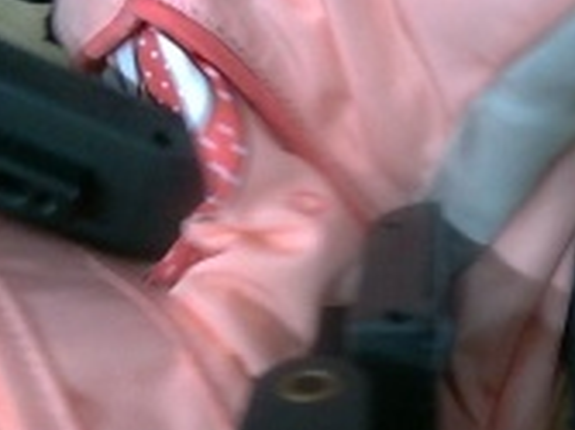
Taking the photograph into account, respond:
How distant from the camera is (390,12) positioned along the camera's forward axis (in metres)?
0.092

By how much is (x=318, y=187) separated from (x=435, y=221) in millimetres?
16

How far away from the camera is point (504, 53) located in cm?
8.3

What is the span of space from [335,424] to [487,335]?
0.032m

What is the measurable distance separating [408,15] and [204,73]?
26mm

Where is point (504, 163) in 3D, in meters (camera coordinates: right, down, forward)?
(0.026, -0.006, 0.087)

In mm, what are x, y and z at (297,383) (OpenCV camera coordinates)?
(1, 16, 71)

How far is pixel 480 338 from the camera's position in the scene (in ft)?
0.288

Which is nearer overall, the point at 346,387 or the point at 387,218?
the point at 346,387

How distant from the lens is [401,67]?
9.2 cm

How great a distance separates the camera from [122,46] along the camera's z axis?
10.4cm

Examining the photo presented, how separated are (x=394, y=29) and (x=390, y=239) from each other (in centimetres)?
2.6

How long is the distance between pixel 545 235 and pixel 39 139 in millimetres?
59

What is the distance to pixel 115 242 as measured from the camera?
0.099 metres

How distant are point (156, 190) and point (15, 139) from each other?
0.016 m

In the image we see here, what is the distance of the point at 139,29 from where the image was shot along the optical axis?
4.01 inches

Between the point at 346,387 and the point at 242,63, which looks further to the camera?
the point at 242,63

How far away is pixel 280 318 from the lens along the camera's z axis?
9.5cm

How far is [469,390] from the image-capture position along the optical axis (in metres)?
0.087

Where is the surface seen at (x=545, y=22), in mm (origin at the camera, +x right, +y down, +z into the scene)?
(28, -21, 79)
